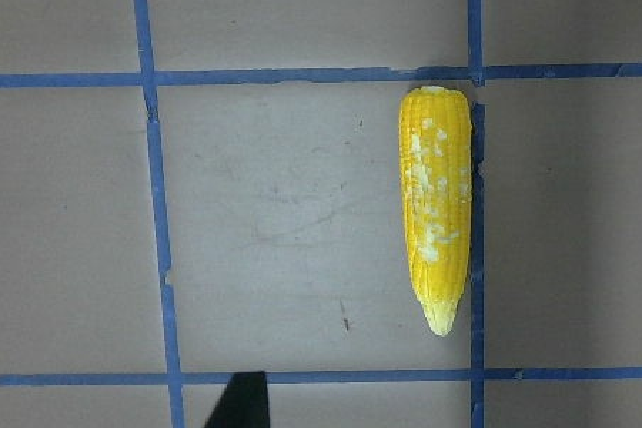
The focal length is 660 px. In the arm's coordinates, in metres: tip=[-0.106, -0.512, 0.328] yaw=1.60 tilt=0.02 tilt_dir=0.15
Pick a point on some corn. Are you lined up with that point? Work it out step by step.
Corn: at (435, 127)
Where the gripper would land: (433, 176)
Error right in the picture ≈ 0.002 m
Error up in the picture ≈ 0.033 m
Picture right, in the arm's axes = (cos(yaw), sin(yaw)) = (cos(1.60), sin(1.60)) = (-0.029, 1.000)
Picture up, in the arm's axes = (-sin(yaw), cos(yaw)) = (-1.000, -0.029)
Move = error right × picture right + error up × picture up = 0.002 × (-0.029, 1.000) + 0.033 × (-1.000, -0.029) = (-0.033, 0.001) m
Goal = tip + move = (-0.106, -0.512) + (-0.033, 0.001) = (-0.139, -0.511) m
Distance to move = √((-0.033)² + 0.001²) = 0.033 m
Lined up (within 0.02 m)? 0.033 ≥ 0.02, so no
